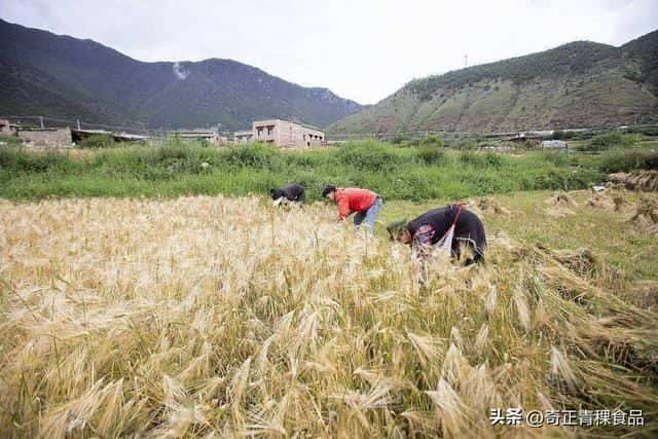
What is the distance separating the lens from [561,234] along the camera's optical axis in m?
7.46

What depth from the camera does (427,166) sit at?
17.8 m

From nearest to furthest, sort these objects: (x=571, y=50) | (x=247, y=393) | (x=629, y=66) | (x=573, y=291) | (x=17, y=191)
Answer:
(x=247, y=393) → (x=573, y=291) → (x=17, y=191) → (x=629, y=66) → (x=571, y=50)

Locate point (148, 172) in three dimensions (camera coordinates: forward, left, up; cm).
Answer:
(1423, 914, 240)

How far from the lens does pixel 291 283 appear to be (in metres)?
2.33

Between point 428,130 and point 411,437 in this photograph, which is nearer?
point 411,437

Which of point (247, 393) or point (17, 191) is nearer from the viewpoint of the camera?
point (247, 393)

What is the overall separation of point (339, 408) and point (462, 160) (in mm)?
20347

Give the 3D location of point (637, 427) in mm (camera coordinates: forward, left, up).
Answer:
(967, -1064, -715)

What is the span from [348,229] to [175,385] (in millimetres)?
2671

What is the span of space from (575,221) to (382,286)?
995 centimetres

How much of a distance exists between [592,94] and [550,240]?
241 feet

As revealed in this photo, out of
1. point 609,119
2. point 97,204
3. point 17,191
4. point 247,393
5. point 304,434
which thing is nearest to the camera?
point 304,434

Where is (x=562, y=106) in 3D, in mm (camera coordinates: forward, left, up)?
(57781, -48121, 23267)

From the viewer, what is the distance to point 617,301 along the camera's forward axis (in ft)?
5.67

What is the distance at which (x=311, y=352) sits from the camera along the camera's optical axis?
1.50m

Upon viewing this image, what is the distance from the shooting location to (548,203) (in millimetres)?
11523

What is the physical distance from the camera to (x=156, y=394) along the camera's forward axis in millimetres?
1401

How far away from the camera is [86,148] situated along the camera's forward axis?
752 inches

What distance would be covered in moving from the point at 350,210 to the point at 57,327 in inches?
241

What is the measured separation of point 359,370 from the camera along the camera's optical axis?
1241 millimetres

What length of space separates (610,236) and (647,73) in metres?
81.5

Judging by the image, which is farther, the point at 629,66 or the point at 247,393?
the point at 629,66
